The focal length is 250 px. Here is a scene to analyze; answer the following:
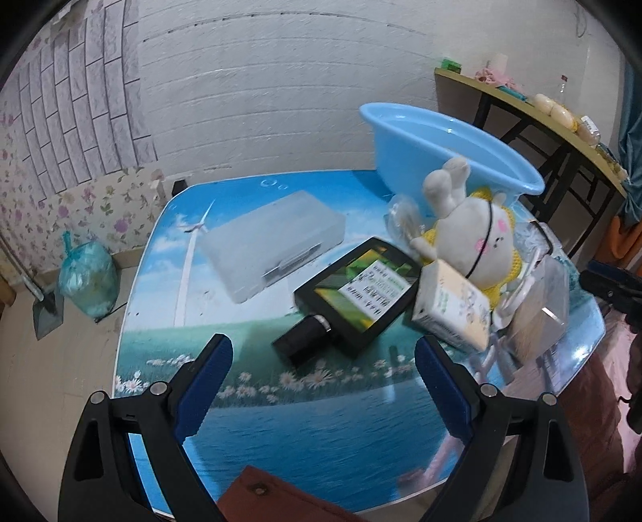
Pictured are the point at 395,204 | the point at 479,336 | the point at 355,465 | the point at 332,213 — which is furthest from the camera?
the point at 395,204

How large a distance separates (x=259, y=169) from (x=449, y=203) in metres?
0.687

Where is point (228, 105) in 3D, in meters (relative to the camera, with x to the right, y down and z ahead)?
(-0.265, -0.455, 0.542)

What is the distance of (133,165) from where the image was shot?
565 mm

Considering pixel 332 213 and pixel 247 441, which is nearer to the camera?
pixel 247 441

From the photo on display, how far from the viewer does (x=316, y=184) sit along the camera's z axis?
0.981 feet

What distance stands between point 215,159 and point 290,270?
2.129 feet

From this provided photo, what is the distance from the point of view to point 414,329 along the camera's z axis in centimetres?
17.1

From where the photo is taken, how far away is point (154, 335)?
152mm

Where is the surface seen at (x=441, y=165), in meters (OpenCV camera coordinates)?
(0.103, -0.090, 0.183)

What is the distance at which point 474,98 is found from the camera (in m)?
0.631

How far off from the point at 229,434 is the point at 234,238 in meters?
0.139

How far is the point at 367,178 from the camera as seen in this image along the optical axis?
0.319m

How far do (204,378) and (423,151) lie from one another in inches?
8.90

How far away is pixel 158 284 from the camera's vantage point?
0.602 ft

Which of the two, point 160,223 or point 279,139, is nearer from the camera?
point 160,223

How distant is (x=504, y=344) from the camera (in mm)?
161

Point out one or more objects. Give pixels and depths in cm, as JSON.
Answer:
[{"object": "black bottle", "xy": [302, 336], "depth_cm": 14.0}]
